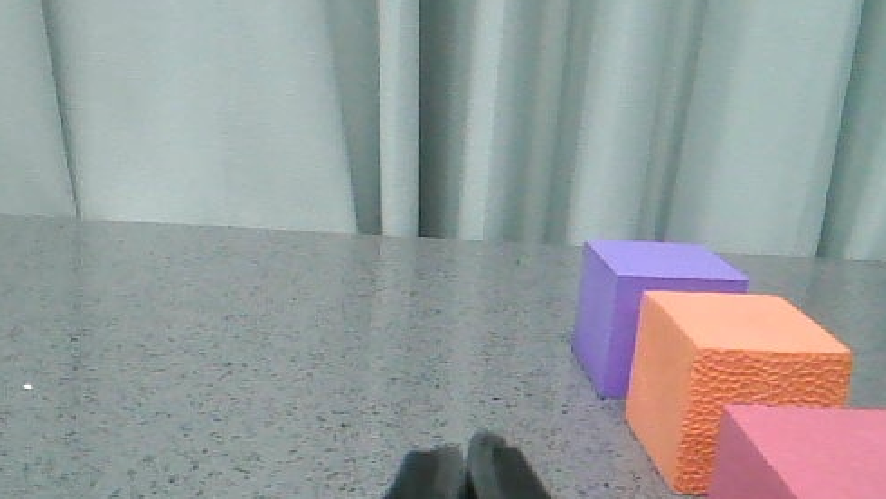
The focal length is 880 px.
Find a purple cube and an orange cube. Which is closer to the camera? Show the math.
Purple cube: pixel (622, 268), depth ≈ 40.2 cm
Orange cube: pixel (715, 351), depth ≈ 31.3 cm
Comparison: 31.3 < 40.2
Closer to the camera: orange cube
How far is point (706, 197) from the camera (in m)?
0.68
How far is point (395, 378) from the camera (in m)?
0.41
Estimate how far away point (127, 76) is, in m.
0.61
